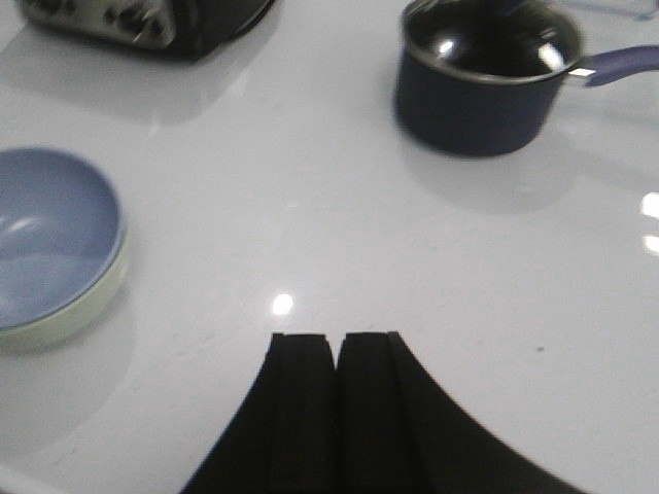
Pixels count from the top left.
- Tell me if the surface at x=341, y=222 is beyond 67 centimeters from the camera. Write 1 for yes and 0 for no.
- 0
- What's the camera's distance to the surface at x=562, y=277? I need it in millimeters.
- About 412 millimeters.
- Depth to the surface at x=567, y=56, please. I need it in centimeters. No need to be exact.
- About 46 centimeters.
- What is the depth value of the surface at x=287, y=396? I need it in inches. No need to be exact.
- About 4 inches.
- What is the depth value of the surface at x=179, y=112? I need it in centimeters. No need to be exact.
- About 54 centimeters.
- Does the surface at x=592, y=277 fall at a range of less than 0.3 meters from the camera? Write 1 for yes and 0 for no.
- 0
